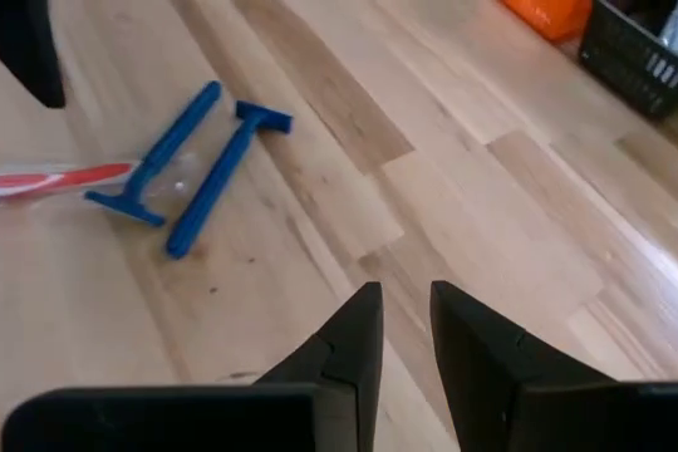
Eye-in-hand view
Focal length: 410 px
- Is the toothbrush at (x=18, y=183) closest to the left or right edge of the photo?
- left
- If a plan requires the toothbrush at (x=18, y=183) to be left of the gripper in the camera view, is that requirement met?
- yes
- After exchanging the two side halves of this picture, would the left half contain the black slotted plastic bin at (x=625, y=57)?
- yes
